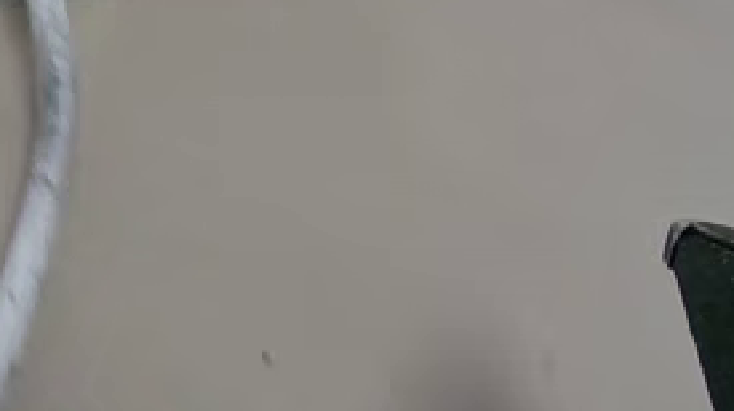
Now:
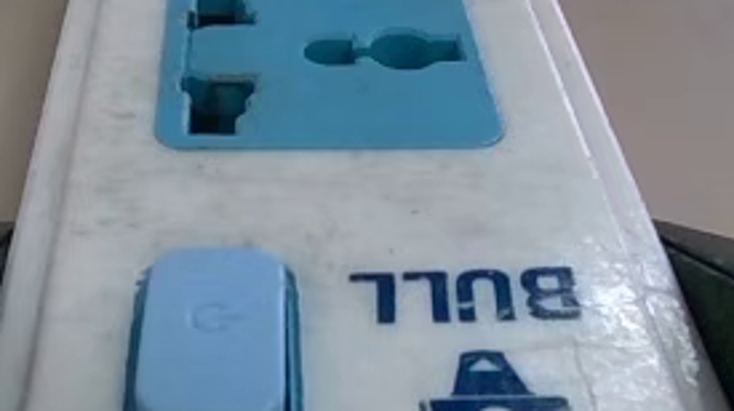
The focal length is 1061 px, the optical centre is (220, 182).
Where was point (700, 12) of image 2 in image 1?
out of view
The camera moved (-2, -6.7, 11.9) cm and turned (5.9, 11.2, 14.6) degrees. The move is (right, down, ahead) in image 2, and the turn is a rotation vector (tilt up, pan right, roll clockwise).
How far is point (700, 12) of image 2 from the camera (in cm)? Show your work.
Match in image 1: out of view, so can't triangulate
Estimated depth: about 17.2 cm
